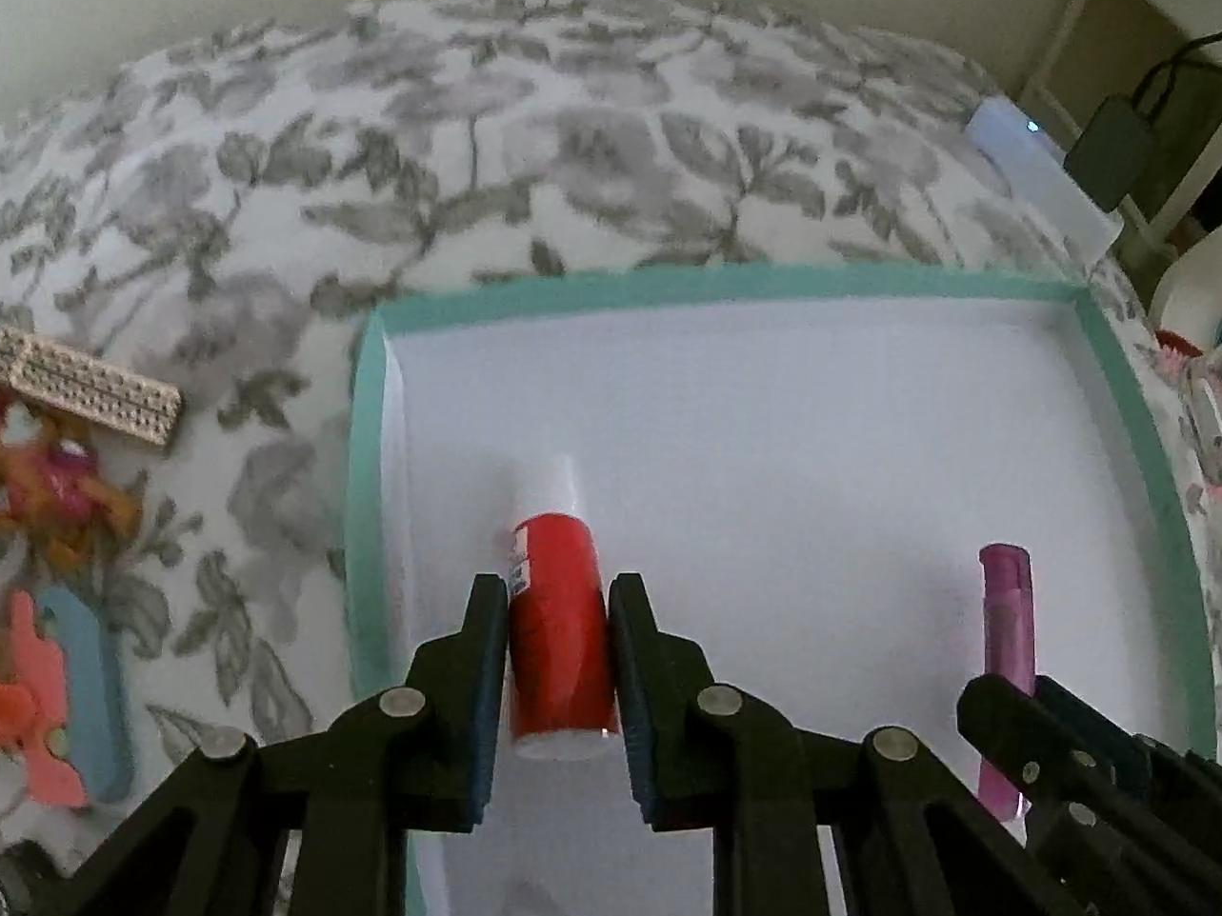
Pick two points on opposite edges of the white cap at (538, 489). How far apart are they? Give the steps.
Physical size ≈ 1.7 cm
Opposite edges: (515, 492), (576, 485)
Size in pixels = √((576 - 515)² + (492 - 485)²) = 61 px
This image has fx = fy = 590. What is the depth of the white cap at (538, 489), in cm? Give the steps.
Depth = focal length · physical size / size in pixels = 590 · 1.7 / 61 = 16.4 cm
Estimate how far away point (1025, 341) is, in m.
0.186
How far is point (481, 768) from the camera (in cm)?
7.0
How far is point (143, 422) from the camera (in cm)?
15.7
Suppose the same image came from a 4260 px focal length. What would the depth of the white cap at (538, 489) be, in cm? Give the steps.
Depth = focal length · physical size / size in pixels = 4260 · 1.7 / 61 = 118.7 cm
